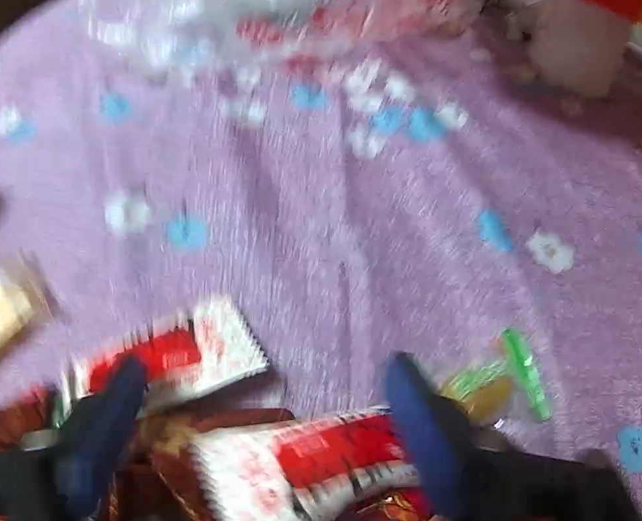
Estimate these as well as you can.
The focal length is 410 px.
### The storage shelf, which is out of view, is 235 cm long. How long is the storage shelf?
The storage shelf is 235 cm long.

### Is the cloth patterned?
Yes, with blue and white shapes

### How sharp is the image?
Rather blurry

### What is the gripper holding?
It doesn't appear to be gripping anything, though its open fingers are right by some wrapped items.

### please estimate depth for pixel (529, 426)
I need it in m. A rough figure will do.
Around 0.13 m.

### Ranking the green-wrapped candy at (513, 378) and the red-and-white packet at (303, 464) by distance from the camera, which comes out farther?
Farther: the green-wrapped candy

